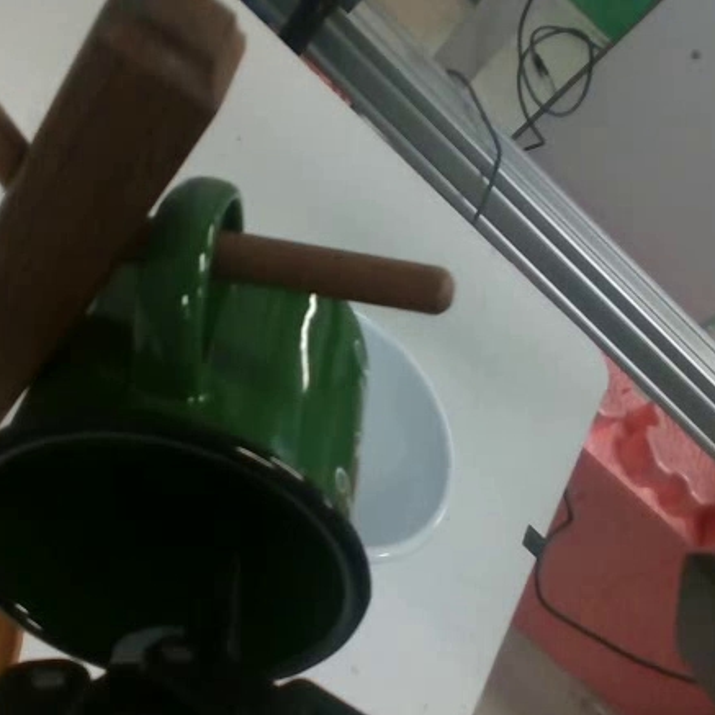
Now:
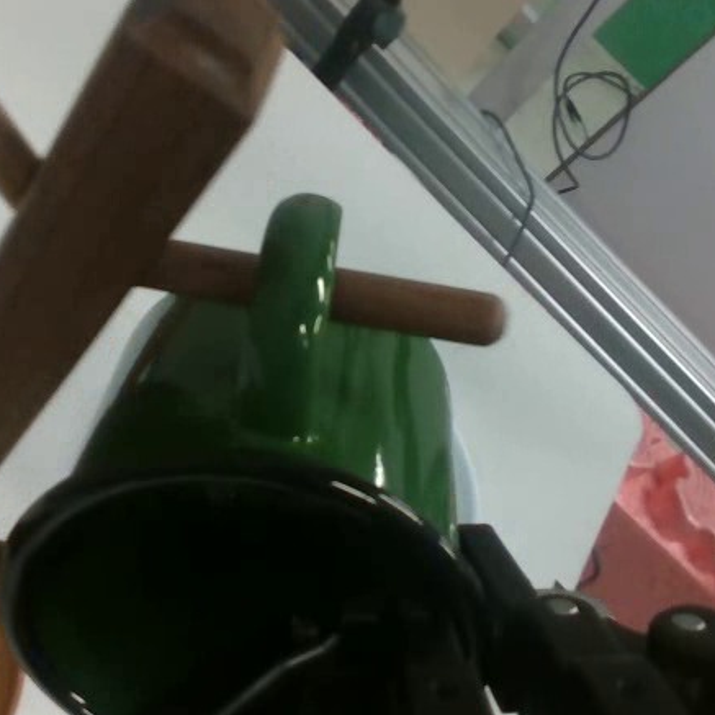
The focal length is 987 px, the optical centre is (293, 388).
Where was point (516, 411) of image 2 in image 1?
[485, 365]
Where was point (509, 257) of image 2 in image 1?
[479, 215]
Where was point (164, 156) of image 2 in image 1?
[138, 142]
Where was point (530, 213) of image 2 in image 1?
[498, 171]
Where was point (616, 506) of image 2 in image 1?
[586, 454]
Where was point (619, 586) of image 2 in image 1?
[592, 531]
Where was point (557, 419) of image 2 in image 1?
[525, 372]
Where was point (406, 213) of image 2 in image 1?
[375, 175]
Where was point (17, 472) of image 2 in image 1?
hidden
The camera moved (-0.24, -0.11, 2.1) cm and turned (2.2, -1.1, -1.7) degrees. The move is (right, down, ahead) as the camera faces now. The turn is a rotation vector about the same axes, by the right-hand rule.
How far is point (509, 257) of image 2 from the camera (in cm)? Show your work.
Match in image 1: (479, 215)
Lens distortion: small
Without the rotation = (479, 215) rotated by (-2.2, 1.1, 1.7) degrees = (502, 259)
Parallax in x = 502 - 509 = -7 px, too small to triangulate
Depth: about 89.3 cm
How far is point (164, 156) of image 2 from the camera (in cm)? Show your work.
Match in image 1: (138, 142)
Lens distortion: small
Without the rotation = (138, 142) rotated by (-2.2, 1.1, 1.7) degrees = (165, 178)
Parallax in y = 178 - 156 = 22 px
Pixels from centre = 178 - 388 = -210 px
Depth = (focal length * move down - pixels from centre * move ahead) / parallax = (987 * (-0.11) - (-210) * 2.1) / 22 = (-108.57 - (-441)) / 22 = 332.43 / 22 = 15.1 cm
